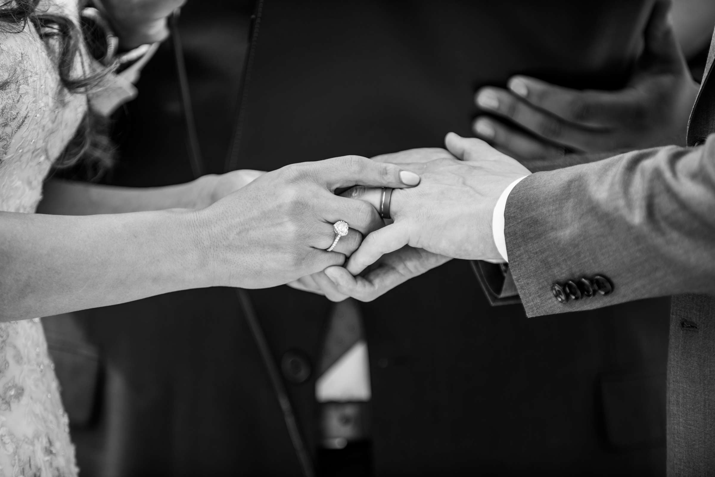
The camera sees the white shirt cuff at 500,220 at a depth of 0.575 meters.
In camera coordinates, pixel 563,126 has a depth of 0.739 meters.
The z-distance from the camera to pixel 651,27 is 0.710 meters.
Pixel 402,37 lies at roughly 0.695 meters from the camera.
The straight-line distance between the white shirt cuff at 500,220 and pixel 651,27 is 0.278 meters.
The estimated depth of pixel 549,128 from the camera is 0.735 meters.
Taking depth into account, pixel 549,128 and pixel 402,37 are 0.167 meters apart.
